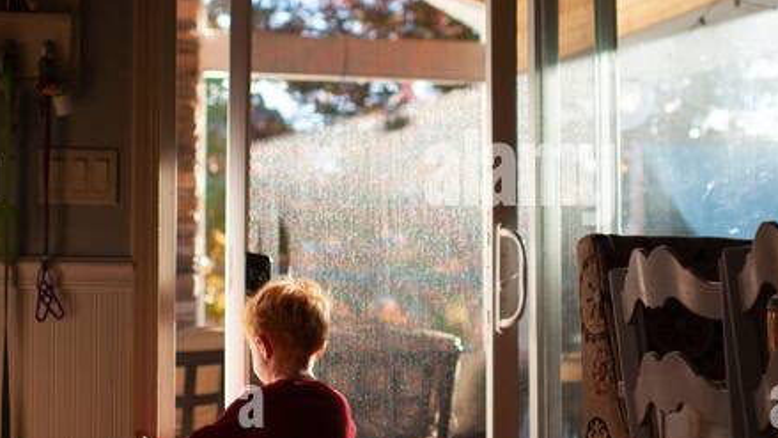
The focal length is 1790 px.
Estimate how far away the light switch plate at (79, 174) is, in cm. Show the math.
Edges: (47, 177), (119, 177)
Actual span ~ 16.0 cm
Span in pixels = 119 - 47 = 72 px
Distance from the camera = focal length * actual span / span in pixels = 1790 * 16.0 / 72 = 397.8 cm
